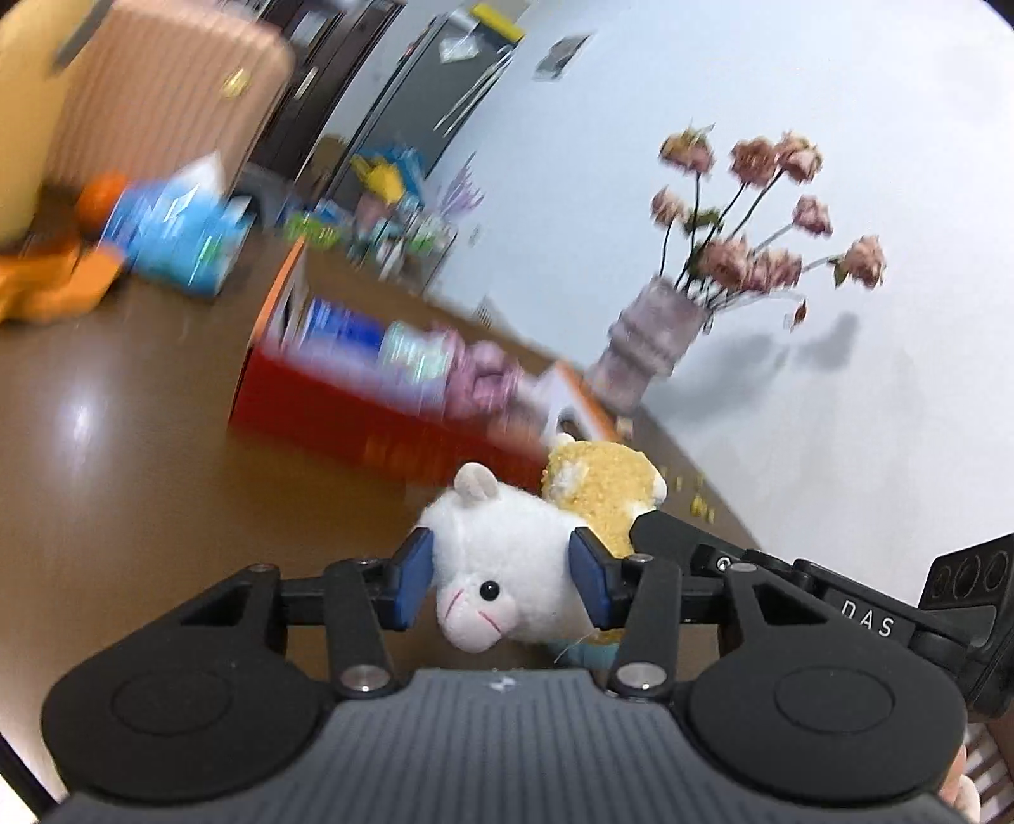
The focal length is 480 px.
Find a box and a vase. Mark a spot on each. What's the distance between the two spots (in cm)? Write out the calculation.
Box: pixel (283, 402), depth ≈ 25.4 cm
Vase: pixel (653, 333), depth ≈ 73.8 cm
Gap across the image ≈ 39.4 cm
Depth gap = 73.8 - 25.4 = 48.4 cm
Straight-line distance = √(gap across the image² + depth gap²) = √(39.4² + 48.4²) = 62.4 cm
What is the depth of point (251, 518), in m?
0.22
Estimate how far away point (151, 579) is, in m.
0.16
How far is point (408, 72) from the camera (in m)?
2.27
